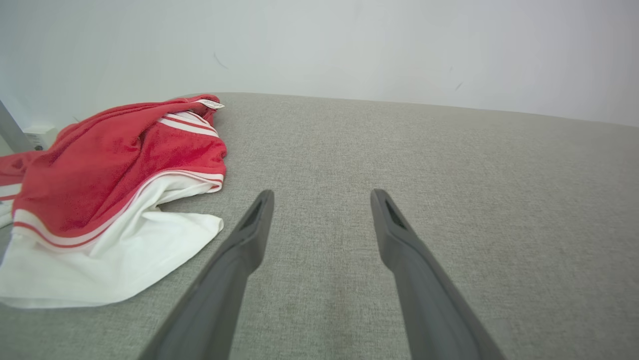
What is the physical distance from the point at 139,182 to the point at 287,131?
0.521 ft

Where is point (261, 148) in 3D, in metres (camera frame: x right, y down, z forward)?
(-0.060, -0.026, 0.265)

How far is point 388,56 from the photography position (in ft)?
1.77

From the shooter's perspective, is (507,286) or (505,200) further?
(505,200)

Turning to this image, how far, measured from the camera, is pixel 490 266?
0.17m

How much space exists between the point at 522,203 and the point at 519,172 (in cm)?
4.8

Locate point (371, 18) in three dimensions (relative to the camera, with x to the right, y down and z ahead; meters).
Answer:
(0.114, -0.319, 0.500)

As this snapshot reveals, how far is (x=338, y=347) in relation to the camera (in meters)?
0.14

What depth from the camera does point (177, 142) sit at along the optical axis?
0.22m

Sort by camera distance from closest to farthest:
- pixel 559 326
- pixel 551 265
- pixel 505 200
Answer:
pixel 559 326, pixel 551 265, pixel 505 200

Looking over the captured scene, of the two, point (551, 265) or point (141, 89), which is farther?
point (141, 89)

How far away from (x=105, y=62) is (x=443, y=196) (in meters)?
0.78

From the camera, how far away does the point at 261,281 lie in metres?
0.16

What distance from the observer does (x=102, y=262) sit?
15.3 cm

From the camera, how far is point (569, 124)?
351 mm

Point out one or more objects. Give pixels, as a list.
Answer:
- grey post [9,135]

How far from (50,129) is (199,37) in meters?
0.56

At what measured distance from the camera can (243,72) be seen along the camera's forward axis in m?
0.57
